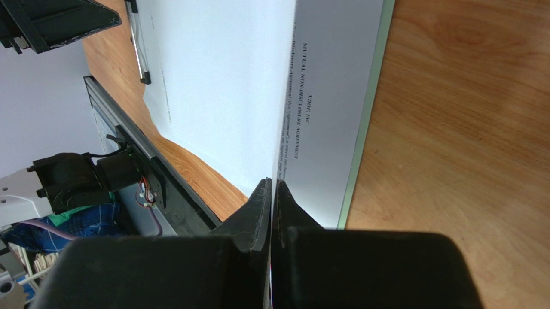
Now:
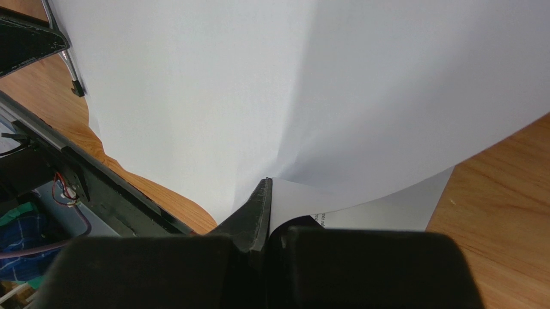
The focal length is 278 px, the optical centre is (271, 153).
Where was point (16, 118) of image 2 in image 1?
[119, 123]
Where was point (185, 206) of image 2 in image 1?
hidden
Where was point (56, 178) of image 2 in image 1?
[141, 181]
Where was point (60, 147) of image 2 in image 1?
[150, 156]
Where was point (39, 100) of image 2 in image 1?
[144, 115]
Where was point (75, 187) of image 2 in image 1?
[156, 194]
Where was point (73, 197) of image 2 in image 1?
[150, 200]
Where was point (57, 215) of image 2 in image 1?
[130, 207]
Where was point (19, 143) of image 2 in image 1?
[118, 146]
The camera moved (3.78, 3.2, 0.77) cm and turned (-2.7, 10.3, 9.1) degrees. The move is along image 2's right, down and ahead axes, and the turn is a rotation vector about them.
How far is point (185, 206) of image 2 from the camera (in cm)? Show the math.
In image 1: hidden, so can't triangulate
Depth by eye ≈ 27.5 cm
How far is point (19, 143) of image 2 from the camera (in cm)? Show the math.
In image 1: (118, 146)
Lens distortion: small
Without the rotation = (118, 146) rotated by (2.7, -10.3, -9.1) degrees = (45, 163)
Parallax in x = 45 - 19 = 26 px
Pixels from centre = 45 - 271 = -226 px
Depth = (focal length * move right - pixels from centre * move ahead) / parallax = (278 * 3.78 - (-226) * 0.77) / 26 = (1050.84 - (-174.02)) / 26 = 1224.86 / 26 = 47.1 cm
